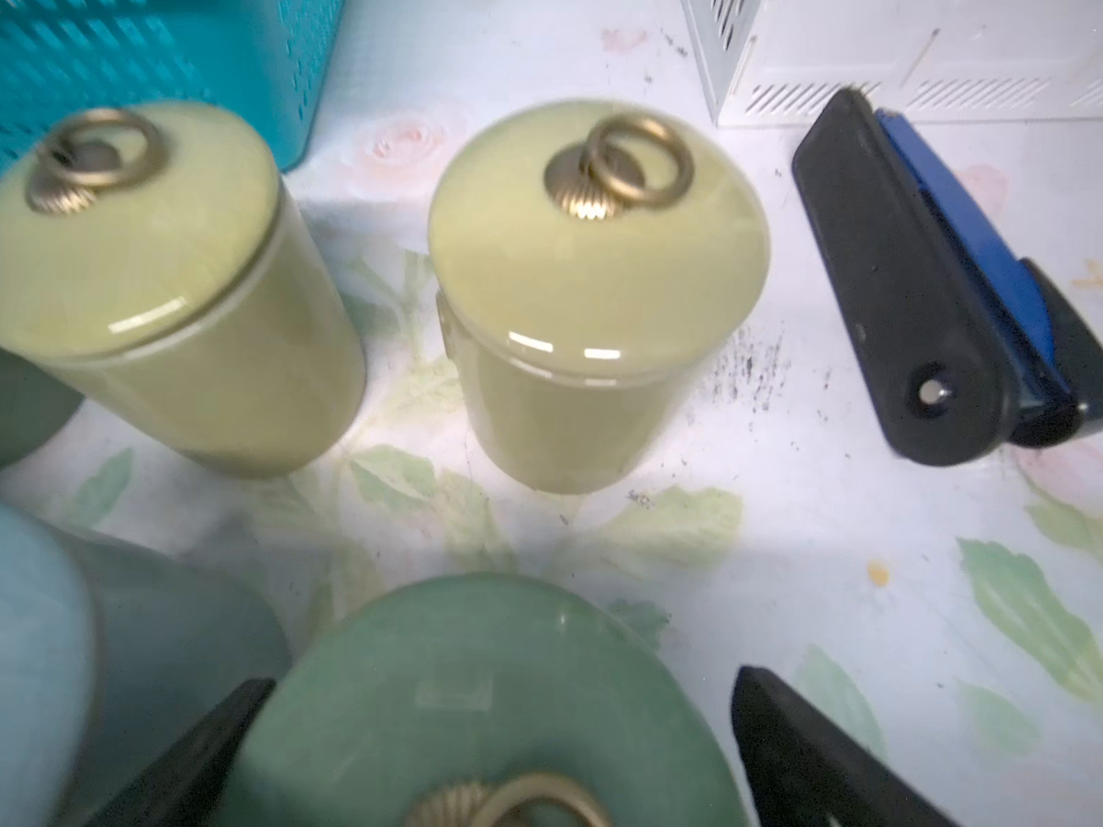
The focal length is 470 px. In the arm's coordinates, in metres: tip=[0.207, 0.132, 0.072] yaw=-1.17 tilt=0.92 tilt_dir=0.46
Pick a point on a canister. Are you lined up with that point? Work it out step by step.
Canister: pixel (140, 266)
Where the gripper would land if lowered straight down: (493, 688)
Gap right in the image ≈ -0.084 m
Gap up in the image ≈ 0.082 m
Image right, in the arm's axes = (cos(yaw), sin(yaw)) = (cos(-1.17), sin(-1.17)) = (0.390, -0.921)
Image up, in the arm's axes = (-sin(yaw), cos(yaw)) = (0.921, 0.390)
Move = gap right * image right + gap up * image up = -0.084 * (0.390, -0.921) + 0.082 * (0.921, 0.390) = (0.043, 0.109) m
Target = tip + move = (0.207, 0.132) + (0.043, 0.109) = (0.250, 0.241) m
Length of the move = sqrt(0.043^2 + 0.109^2) = 0.117 m
Lined up (within 0.02 m)? 0.117 >= 0.02, so no
